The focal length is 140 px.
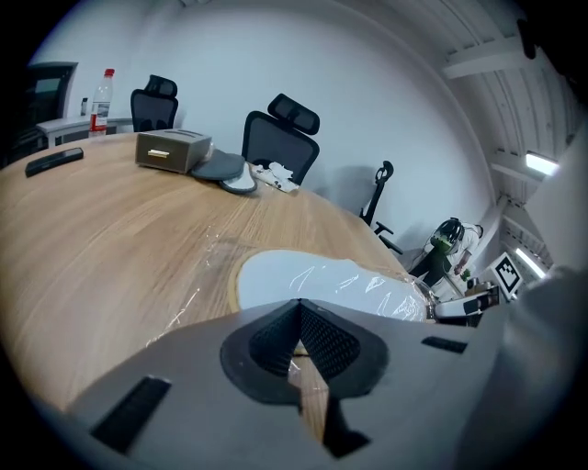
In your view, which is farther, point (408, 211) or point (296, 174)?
point (408, 211)

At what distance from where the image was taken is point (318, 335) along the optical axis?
0.267ft

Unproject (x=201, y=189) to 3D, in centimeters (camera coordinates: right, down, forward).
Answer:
(-17.5, -8.0, 22.1)

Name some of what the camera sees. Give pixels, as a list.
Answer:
- slipper (316,281)

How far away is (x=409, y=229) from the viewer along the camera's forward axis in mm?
1696

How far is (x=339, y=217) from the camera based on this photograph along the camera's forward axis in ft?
1.667

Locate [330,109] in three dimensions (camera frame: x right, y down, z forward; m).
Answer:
(0.312, -1.137, 1.008)

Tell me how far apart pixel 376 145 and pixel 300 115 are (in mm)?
891

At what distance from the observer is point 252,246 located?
17.3 cm

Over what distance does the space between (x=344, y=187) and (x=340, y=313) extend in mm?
1516

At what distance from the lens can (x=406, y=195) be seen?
1444 mm

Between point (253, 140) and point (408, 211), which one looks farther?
point (408, 211)

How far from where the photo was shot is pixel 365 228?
581mm

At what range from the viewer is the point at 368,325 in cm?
6.7

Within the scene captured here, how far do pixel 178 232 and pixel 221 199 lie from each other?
0.114 metres

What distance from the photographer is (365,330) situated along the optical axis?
6.2 centimetres

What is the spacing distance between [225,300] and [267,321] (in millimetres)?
49

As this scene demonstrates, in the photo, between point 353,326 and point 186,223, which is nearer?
point 353,326
